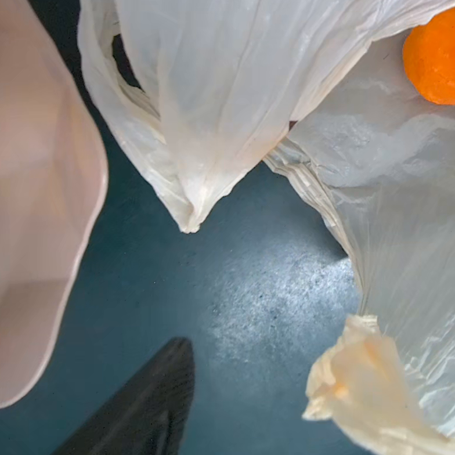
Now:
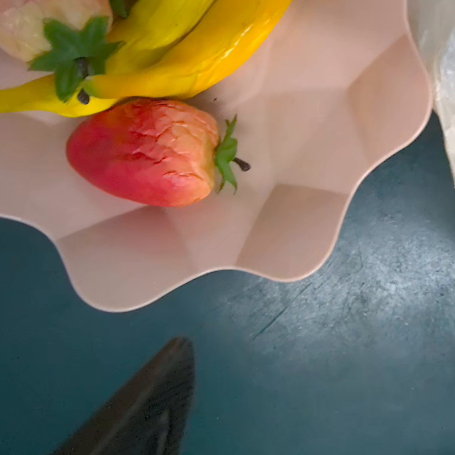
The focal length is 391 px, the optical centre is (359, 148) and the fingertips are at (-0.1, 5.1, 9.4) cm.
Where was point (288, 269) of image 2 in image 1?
[6, 390]
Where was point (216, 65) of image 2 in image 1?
out of view
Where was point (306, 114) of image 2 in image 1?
[20, 196]
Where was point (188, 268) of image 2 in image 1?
out of view
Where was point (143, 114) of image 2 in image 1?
out of view
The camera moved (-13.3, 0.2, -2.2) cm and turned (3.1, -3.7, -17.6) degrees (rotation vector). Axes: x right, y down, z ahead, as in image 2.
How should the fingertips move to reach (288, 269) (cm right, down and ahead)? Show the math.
In image 1: (6, 390)
Lens distortion: small
Corrected for the turn = (6, 390) rotated by (-3.1, 3.7, 17.6) degrees = (-16, 292)
Shift in x = -16 − 288 = -304 px
Pixels from centre = -16 − 359 = -375 px
Depth = (focal length × move right − pixels from centre × move ahead) / shift = (391 × (-13.3) − (-375) × (-2.2)) / (-304) = (-5200.3 − 825) / (-304) = -6025.3 / (-304) = 19.8 cm
Right of the camera ≈ -3.6 cm
Down from the camera ≈ 5.7 cm
Offset = (right, down, depth) − fingertips = (-3.6, 5.7, 19.8) − (-0.1, 5.1, 9.4) = (-3.5, 0.6, 10.4) cm
Between the fingers? no
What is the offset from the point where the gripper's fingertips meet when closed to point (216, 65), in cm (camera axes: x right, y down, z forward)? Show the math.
In image 1: out of view, so can't triangulate
Estimated depth ≈ 21.6 cm
Right of the camera ≈ -7.9 cm
Down from the camera ≈ -4.3 cm
Offset = (right, down, depth) − fingertips = (-7.9, -4.3, 21.6) − (-0.1, 5.1, 9.4) = (-7.8, -9.4, 12.2) cm
Between the fingers? no
